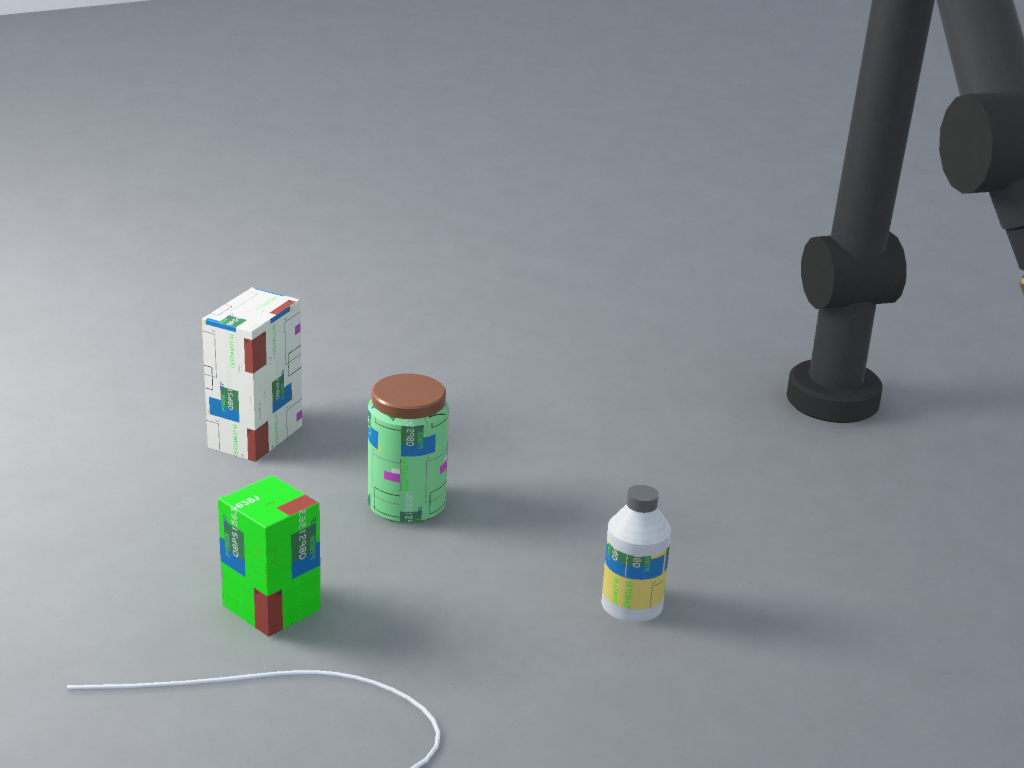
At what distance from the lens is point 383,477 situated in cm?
168.9

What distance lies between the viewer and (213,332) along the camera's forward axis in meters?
1.761

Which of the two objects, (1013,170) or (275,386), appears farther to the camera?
(275,386)

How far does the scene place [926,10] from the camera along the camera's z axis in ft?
5.696

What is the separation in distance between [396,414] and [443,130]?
1.307 m

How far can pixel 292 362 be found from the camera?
1.834 metres

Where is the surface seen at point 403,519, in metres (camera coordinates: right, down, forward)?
(-0.115, 0.143, 1.705)

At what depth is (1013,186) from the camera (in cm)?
140.9

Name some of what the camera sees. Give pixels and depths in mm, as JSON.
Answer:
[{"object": "bottle", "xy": [636, 558], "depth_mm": 1541}]

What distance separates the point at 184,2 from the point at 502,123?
3.369ft

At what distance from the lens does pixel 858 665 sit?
1.529 m

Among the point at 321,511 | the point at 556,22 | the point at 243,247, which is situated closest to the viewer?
the point at 321,511

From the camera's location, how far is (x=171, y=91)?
9.821ft

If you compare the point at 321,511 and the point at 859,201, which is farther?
the point at 859,201

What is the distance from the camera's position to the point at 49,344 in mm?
2049

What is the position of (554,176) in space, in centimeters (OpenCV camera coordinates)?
(7.1, -34.6, 268.3)

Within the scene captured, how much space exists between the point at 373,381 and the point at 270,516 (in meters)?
0.531

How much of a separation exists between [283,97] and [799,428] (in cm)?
142.9
